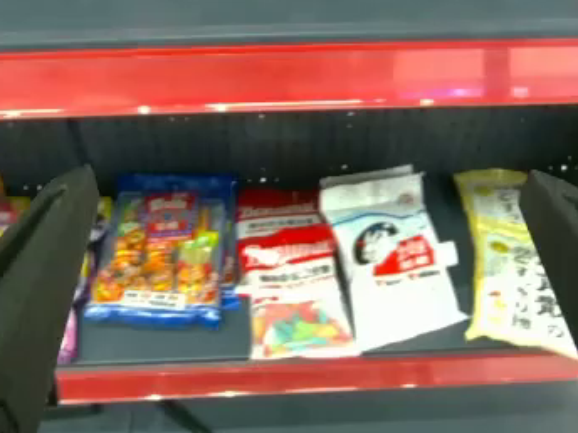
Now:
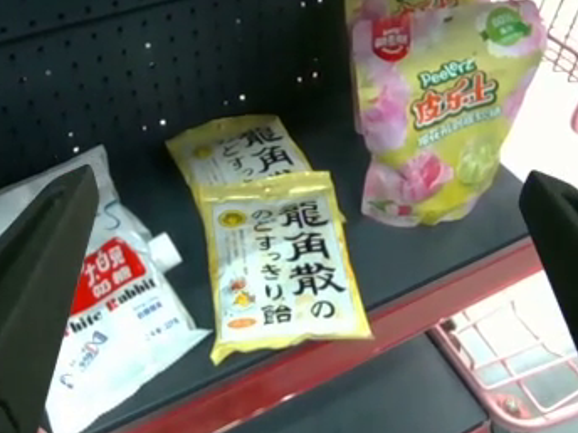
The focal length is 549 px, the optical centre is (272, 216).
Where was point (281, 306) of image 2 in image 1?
[524, 318]
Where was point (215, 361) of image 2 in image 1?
[468, 337]
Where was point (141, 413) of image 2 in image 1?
[413, 351]
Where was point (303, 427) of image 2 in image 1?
[469, 423]
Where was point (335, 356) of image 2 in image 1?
[551, 367]
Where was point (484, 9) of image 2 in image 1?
out of view
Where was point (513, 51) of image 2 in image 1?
out of view
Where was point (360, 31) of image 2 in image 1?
out of view
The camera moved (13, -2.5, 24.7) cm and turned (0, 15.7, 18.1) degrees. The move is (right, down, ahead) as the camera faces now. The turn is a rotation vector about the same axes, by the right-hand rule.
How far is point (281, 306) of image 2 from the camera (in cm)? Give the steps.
Match in image 1: (524, 318)
Lens distortion: small
Without the rotation = (524, 318) rotated by (0, -15.7, -18.1) degrees = (378, 255)
Disparity in x = 378 - 281 = 97 px
Pixels from centre = 378 - 272 = 106 px
Depth = (focal length · move right - pixels from centre · move ahead) / disparity = (549 · 13 - 106 · 24.7) / 97 = (7137 - 2618.2) / 97 = 4518.8 / 97 = 46.6 cm
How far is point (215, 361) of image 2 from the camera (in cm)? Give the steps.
Match in image 1: (468, 337)
Lens distortion: small
Without the rotation = (468, 337) rotated by (0, -15.7, -18.1) degrees = (338, 289)
Disparity in x = 338 - 215 = 123 px
Pixels from centre = 338 - 272 = 66 px
Depth = (focal length · move right - pixels from centre · move ahead) / disparity = (549 · 13 - 66 · 24.7) / 123 = (7137 - 1630.2) / 123 = 5506.8 / 123 = 44.8 cm
